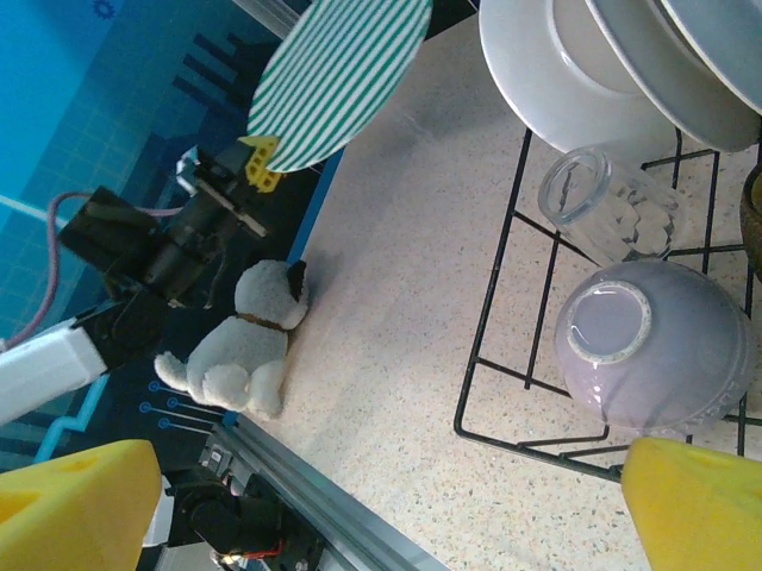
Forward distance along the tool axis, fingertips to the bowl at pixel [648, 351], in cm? 14.4
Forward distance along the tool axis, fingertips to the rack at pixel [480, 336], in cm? 19.4
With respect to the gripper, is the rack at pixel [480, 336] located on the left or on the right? right
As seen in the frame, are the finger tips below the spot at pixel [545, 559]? no
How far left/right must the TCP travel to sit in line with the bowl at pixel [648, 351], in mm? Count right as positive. +143
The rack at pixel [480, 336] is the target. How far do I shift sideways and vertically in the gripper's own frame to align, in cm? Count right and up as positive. (+6.2, -9.0)
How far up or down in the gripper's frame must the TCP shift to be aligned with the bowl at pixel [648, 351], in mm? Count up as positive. -70
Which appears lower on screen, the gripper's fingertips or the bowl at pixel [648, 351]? the gripper's fingertips
